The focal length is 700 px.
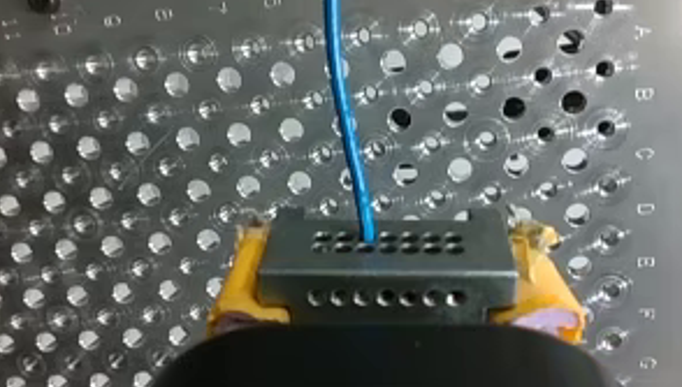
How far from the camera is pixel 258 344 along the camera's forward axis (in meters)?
0.087

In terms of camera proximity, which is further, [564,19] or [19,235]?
[19,235]

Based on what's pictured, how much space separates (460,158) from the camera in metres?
0.263

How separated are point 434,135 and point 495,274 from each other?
0.154 meters

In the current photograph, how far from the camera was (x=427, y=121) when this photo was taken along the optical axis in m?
0.257

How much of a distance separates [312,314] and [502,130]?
6.46 inches

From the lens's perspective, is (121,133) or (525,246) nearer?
(525,246)

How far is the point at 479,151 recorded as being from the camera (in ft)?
0.861

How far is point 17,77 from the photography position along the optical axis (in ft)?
0.912

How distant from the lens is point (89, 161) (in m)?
0.280

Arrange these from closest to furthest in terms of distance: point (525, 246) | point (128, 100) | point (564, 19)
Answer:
point (525, 246) < point (564, 19) < point (128, 100)

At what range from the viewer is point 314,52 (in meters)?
0.254

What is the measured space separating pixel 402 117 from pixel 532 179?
5.6cm

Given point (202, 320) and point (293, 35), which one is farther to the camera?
point (202, 320)

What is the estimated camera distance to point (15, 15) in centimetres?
27.3

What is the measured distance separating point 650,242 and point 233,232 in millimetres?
163

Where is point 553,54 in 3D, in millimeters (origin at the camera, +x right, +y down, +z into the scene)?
(76, -50, 248)

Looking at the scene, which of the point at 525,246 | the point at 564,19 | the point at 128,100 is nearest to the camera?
the point at 525,246

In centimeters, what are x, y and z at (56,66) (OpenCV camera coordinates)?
(-10.6, -4.8, 27.4)

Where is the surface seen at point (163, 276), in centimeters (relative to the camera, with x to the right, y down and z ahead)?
(-7.1, 3.4, 28.6)

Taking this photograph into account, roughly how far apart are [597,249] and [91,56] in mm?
206

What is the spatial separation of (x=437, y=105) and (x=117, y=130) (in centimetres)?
12.2

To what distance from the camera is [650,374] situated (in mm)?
276
